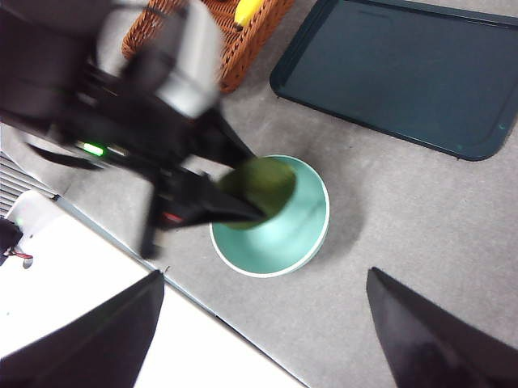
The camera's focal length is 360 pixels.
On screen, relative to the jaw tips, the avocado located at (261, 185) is higher.
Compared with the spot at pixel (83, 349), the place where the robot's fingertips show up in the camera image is higher.
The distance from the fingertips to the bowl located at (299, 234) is 26.0 centimetres.
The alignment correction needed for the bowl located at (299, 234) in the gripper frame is 3.6 centimetres to the right and 10.6 centimetres down.
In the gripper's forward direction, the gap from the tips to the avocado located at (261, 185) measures 16.4 centimetres.
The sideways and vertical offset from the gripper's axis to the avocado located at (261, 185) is 0.4 centimetres to the left and 2.6 centimetres down.
